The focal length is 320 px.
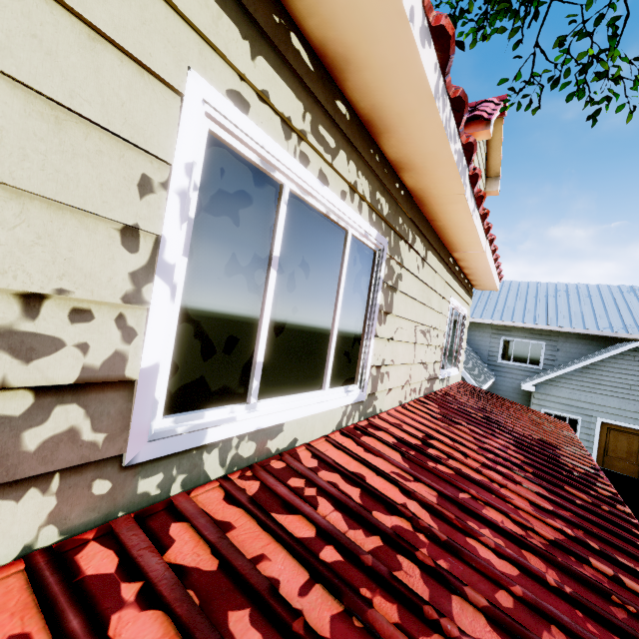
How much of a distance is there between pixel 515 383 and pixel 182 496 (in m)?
19.3

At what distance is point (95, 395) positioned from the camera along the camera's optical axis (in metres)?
1.00

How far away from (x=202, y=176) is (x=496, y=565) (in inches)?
85.9

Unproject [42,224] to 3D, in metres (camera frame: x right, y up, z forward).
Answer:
(-0.73, 0.25, 0.84)

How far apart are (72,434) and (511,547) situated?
2085 mm

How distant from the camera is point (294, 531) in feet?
4.25

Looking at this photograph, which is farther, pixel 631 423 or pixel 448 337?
pixel 631 423

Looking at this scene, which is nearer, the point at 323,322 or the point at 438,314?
the point at 323,322

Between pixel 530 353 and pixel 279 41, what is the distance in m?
19.2

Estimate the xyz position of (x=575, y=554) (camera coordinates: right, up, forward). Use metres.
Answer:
(1.44, -1.32, 1.79)

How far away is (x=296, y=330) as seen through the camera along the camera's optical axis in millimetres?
1920

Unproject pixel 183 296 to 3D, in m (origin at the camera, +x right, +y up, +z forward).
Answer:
(-0.54, 0.09, 1.27)

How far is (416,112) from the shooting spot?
2.02m

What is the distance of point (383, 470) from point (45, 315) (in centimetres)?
188

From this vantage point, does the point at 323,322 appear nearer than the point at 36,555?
No

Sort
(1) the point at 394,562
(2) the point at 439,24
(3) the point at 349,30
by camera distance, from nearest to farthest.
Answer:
(1) the point at 394,562, (3) the point at 349,30, (2) the point at 439,24

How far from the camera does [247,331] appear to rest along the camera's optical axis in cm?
158

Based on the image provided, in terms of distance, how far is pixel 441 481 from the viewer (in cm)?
215

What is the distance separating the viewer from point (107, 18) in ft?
2.97

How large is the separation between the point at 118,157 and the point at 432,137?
2.05m

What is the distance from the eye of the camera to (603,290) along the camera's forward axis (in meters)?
18.6

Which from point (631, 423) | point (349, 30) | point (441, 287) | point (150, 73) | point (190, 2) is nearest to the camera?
point (150, 73)

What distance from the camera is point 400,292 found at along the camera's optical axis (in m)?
3.28
